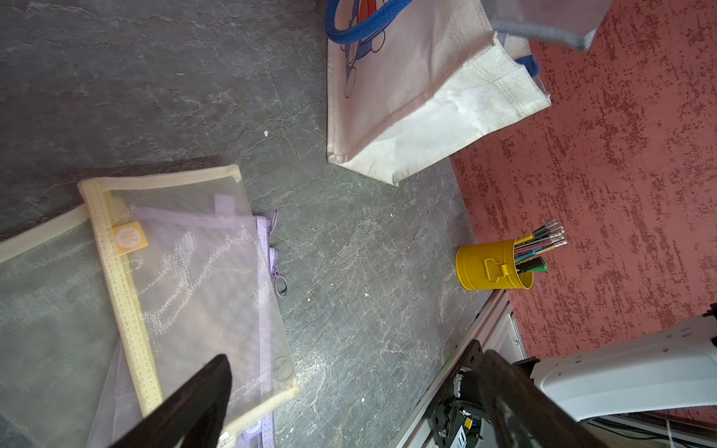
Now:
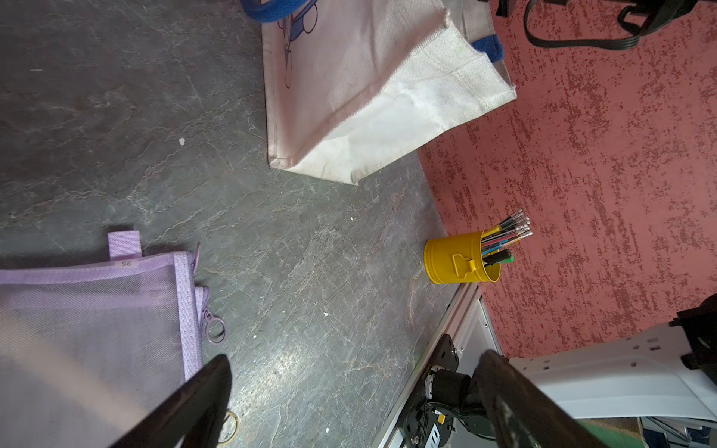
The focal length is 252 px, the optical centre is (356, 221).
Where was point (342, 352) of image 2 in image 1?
[378, 332]
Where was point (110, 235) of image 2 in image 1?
[215, 196]
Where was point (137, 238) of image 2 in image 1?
[233, 201]
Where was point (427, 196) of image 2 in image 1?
[460, 206]
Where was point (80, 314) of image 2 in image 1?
[192, 252]
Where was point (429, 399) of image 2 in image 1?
[457, 397]
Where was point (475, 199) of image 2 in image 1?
[508, 212]
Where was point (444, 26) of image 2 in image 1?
[492, 43]
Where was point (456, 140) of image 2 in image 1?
[490, 155]
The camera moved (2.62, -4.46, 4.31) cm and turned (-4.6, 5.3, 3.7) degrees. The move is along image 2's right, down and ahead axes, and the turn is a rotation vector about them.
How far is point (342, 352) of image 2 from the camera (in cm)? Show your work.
In image 1: (378, 332)
Lens distortion: small, but non-square pixels can throw off triangulation
Estimated depth: about 34.3 cm
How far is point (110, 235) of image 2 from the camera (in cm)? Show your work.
In image 1: (215, 196)
Lens distortion: small
Without the rotation = (215, 196) rotated by (4.6, -5.3, -3.7) degrees = (179, 184)
Disparity in x = 179 - 110 = 69 px
Pixels from centre = 179 - 356 = -177 px
Depth = (focal length * move right - pixels from centre * move ahead) / disparity = (252 * 2.62 - (-177) * 4.31) / 69 = (660.24 - (-762.87)) / 69 = 1423.11 / 69 = 20.6 cm
